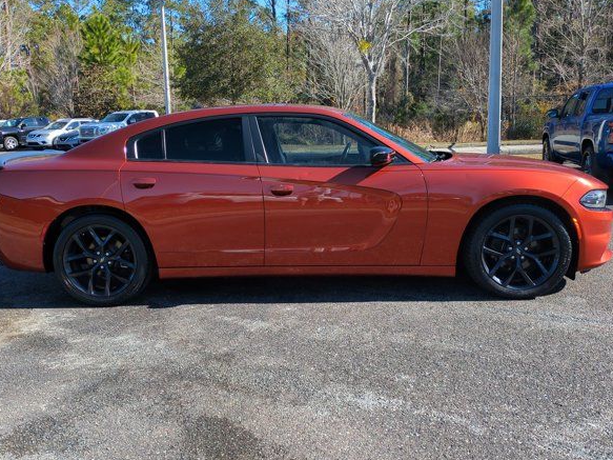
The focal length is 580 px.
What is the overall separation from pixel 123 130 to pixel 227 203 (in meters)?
1.12

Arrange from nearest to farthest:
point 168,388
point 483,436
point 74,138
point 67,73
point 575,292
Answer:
1. point 483,436
2. point 168,388
3. point 575,292
4. point 74,138
5. point 67,73

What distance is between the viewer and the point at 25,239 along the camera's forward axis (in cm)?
464

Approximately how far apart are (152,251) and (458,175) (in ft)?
8.16

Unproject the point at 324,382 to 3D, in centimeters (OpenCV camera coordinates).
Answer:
(10, 87, 335)

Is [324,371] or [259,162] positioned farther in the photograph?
[259,162]

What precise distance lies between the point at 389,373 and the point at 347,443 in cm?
78

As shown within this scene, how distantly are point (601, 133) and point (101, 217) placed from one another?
787 centimetres

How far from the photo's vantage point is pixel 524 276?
183 inches

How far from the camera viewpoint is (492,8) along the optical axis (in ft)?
38.8

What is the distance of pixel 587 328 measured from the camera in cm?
405

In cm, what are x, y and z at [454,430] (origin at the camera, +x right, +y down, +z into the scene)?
(72, 97, 285)

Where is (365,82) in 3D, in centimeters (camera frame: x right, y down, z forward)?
(262, -654, 2600)

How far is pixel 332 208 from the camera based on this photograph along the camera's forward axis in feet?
14.6

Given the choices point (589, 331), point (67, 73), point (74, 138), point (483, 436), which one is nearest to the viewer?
point (483, 436)

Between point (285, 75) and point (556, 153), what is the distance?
19.4m

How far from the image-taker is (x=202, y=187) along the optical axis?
177 inches

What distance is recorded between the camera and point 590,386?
3245 mm

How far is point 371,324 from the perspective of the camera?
4.21 meters

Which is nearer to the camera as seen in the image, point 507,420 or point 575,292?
point 507,420

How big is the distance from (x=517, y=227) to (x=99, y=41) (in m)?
43.7

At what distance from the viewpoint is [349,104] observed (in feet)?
86.0

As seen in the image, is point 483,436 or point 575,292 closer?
point 483,436
